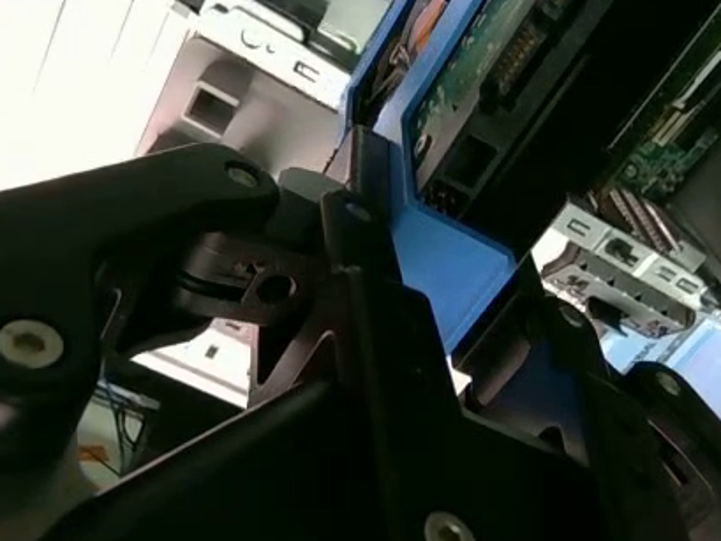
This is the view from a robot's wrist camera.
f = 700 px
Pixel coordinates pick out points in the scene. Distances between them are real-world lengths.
Q: Determine the distance from the spot at pixel <550, 268> to the spot at pixel <656, 328>. Reply in plain English.
A: The spot at pixel <550, 268> and the spot at pixel <656, 328> are 0.078 m apart.
Q: please estimate depth for the spot at pixel <556, 14>
Reply in plain English.
A: The spot at pixel <556, 14> appears at a camera distance of 0.121 m.
Q: Which lies at a shorter distance from the camera: the spot at pixel <656, 328> or the spot at pixel <16, 452>? Reply in plain English.
A: Comparing the spot at pixel <656, 328> with the spot at pixel <16, 452>, the nearer to the camera is the spot at pixel <16, 452>.
Q: Estimate depth: the spot at pixel <550, 268>. Reply in plain English.
A: Measured from the camera, the spot at pixel <550, 268> is 0.404 m away.
